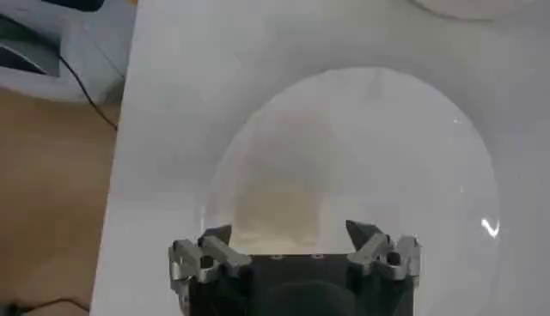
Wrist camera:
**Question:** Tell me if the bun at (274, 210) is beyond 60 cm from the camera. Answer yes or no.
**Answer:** No

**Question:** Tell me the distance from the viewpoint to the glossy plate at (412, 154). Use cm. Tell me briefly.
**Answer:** Roughly 29.1 cm from the viewpoint.

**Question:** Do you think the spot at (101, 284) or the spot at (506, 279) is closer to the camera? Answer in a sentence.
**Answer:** The spot at (101, 284) is closer to the camera.

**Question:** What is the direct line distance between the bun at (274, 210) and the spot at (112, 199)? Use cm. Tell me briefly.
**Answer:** Estimated: 14.6 cm.

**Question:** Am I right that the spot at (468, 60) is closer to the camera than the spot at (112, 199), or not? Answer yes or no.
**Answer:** No

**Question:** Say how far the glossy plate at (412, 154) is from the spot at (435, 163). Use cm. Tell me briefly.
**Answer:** roughly 2.8 cm

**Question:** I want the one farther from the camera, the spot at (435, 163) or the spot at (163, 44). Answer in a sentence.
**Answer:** I think the spot at (435, 163).

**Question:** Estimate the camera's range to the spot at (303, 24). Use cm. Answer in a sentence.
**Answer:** It's 26.9 cm away.

